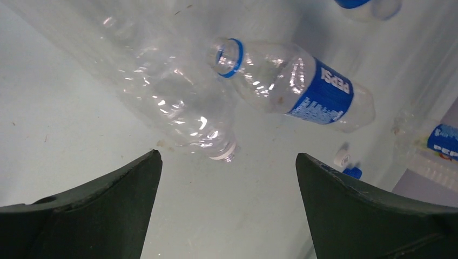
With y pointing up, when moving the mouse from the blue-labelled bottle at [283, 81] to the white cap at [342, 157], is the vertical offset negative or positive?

negative

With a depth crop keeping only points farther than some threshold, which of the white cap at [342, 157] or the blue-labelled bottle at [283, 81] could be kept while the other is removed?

the white cap

